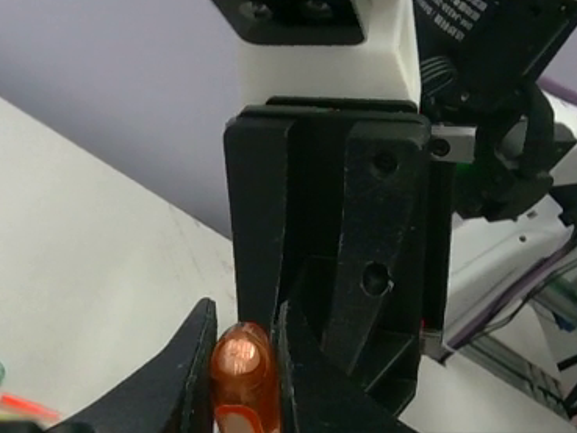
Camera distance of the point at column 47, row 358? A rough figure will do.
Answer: 48 centimeters.
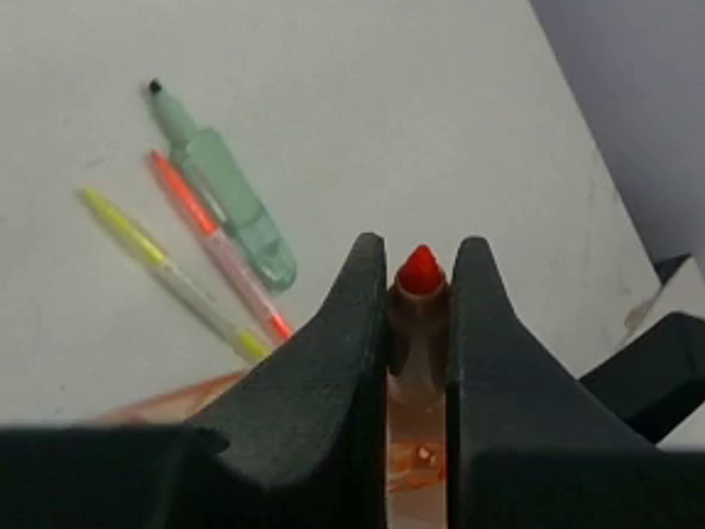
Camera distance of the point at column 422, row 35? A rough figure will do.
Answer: 60 centimeters.
